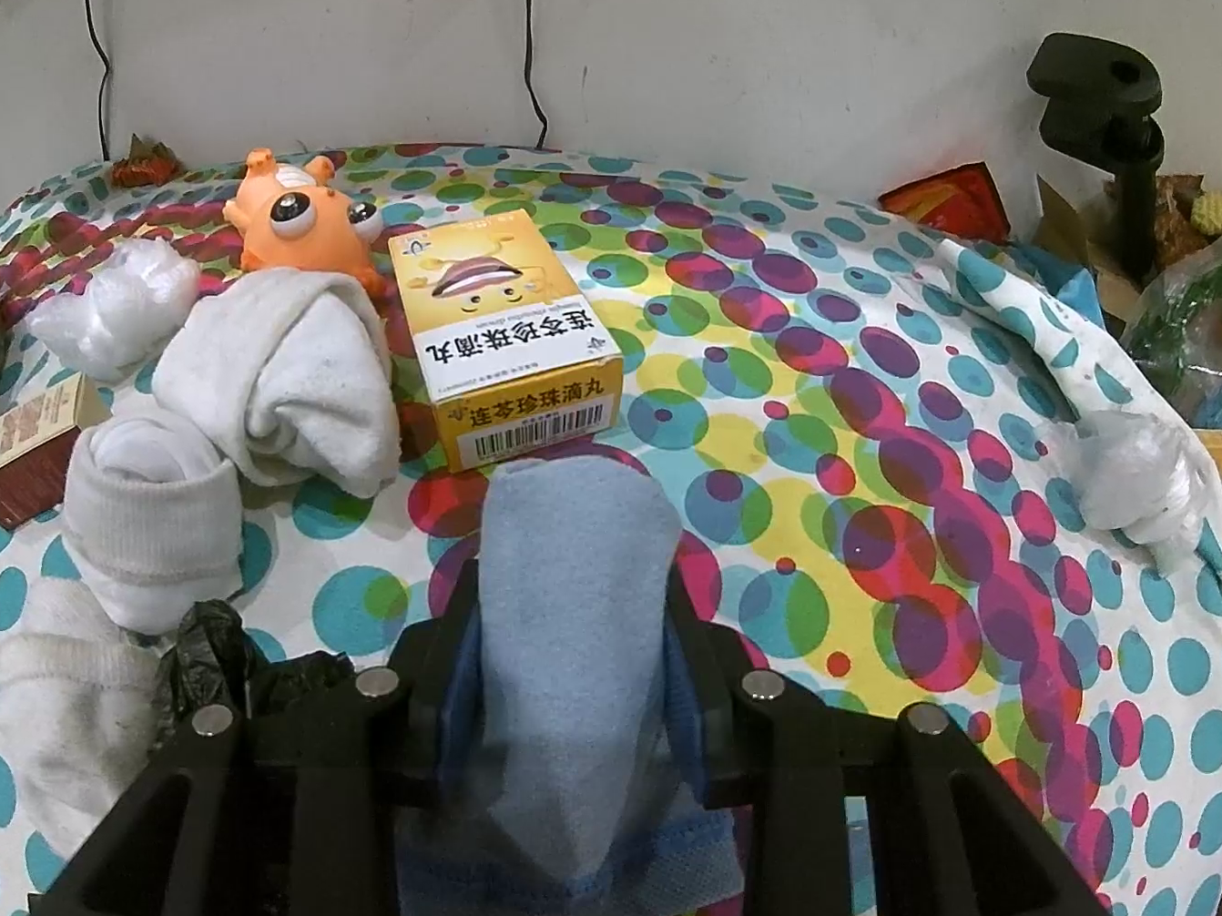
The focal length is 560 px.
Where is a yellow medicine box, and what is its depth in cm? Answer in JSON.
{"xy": [520, 360], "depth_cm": 14.0}
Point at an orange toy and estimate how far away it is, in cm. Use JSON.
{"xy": [292, 219], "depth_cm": 16.7}
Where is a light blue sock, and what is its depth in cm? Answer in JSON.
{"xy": [570, 836], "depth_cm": 7.7}
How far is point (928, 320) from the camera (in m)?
0.210
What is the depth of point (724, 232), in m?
0.245
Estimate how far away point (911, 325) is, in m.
0.207
